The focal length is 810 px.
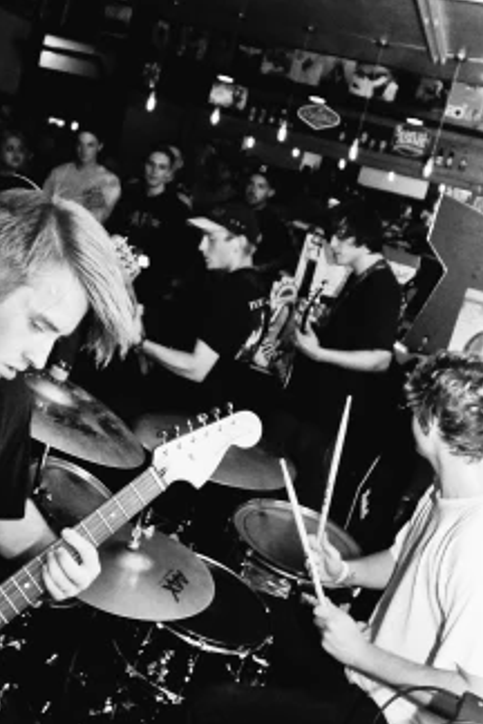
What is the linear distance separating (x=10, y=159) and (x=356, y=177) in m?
4.29

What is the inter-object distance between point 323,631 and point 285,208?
810cm

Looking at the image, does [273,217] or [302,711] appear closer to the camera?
[302,711]

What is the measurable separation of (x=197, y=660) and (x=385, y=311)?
9.08 ft

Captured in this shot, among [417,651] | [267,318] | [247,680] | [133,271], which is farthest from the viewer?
[267,318]

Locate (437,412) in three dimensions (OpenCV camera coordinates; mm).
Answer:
(581, 139, 2524)

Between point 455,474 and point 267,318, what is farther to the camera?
point 267,318

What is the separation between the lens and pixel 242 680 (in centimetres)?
295

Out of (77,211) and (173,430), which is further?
(173,430)

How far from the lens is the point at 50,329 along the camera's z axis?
1813 mm

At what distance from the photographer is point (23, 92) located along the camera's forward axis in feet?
34.0

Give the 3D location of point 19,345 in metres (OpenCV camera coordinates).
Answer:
(-0.50, -0.04, 1.79)

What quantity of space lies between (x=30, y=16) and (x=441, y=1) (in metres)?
7.17

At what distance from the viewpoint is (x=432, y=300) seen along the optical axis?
480 centimetres

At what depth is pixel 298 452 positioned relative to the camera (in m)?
4.96

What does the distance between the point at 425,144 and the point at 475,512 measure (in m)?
6.59

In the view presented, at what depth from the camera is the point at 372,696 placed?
263cm

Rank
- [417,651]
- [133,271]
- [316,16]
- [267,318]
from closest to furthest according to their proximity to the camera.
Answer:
1. [417,651]
2. [133,271]
3. [267,318]
4. [316,16]

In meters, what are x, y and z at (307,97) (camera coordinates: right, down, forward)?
(0.70, -2.85, 8.48)

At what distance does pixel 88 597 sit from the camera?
2.41 m

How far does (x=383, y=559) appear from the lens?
3.18m

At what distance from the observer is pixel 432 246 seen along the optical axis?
15.9 ft

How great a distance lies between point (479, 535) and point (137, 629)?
4.03 feet
